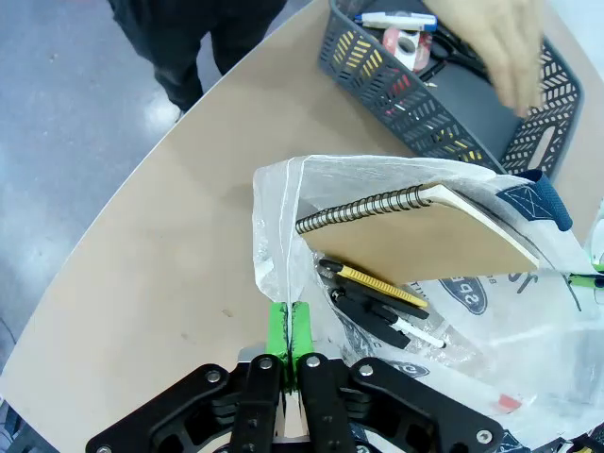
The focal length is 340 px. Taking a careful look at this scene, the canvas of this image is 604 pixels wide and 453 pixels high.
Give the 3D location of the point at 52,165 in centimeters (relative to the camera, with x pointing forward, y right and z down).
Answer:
(115.0, -104.5, -27.5)

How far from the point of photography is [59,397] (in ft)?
1.148

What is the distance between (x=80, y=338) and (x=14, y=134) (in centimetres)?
139.6

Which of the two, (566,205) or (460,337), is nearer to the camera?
(460,337)

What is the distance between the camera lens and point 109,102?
1.174 meters

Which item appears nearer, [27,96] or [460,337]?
[460,337]

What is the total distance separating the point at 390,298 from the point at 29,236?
1504 millimetres

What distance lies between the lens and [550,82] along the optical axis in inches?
13.42

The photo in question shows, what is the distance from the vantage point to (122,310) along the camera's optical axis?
1.192ft

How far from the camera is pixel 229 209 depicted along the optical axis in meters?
0.379

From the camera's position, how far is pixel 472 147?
0.316 metres

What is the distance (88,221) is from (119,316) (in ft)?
3.427

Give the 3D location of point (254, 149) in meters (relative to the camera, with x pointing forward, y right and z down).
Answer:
(0.379, -0.054, -0.093)

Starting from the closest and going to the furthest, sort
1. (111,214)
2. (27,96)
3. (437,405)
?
1. (437,405)
2. (111,214)
3. (27,96)

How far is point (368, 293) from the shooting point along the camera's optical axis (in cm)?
31.8

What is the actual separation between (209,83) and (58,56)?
782mm

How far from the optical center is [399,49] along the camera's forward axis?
0.370 m

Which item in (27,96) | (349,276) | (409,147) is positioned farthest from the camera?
(27,96)

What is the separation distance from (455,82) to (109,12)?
60.16 inches

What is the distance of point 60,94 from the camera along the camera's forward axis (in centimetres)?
113.9

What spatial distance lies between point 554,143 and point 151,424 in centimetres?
45.2

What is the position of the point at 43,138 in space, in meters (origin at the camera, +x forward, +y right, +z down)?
(1.138, -1.109, -0.400)

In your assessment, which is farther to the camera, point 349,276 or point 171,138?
point 171,138
